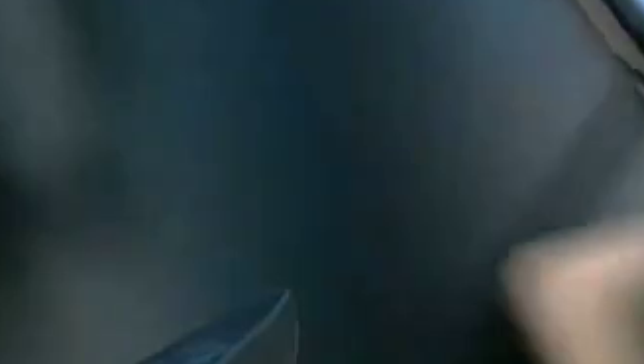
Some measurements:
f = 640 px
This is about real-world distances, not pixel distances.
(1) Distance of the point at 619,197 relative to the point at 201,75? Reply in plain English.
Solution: The real-world distance between the point at 201,75 and the point at 619,197 is approximately 24.5 cm.
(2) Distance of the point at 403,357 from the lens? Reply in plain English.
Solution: The point at 403,357 appears at a camera distance of 28.3 cm.
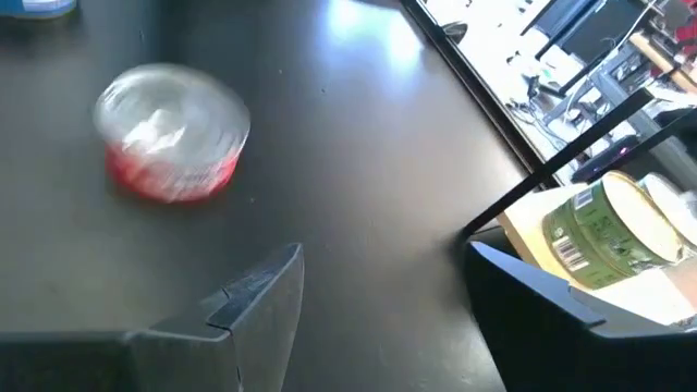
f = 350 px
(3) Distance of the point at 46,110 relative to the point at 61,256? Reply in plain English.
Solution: The real-world distance between the point at 61,256 and the point at 46,110 is approximately 10.4 cm.
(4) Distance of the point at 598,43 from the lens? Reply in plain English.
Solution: The point at 598,43 appears at a camera distance of 280.2 cm.
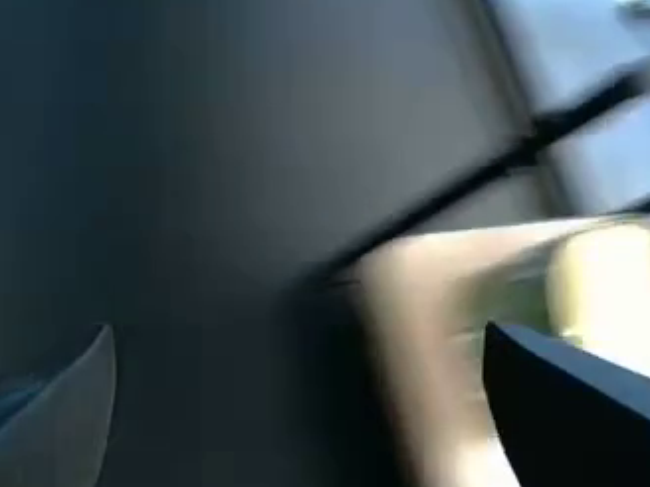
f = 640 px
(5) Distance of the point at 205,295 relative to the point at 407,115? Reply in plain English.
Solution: The real-world distance between the point at 407,115 and the point at 205,295 is approximately 19.3 cm.
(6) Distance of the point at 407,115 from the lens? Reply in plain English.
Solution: The point at 407,115 appears at a camera distance of 41.4 cm.
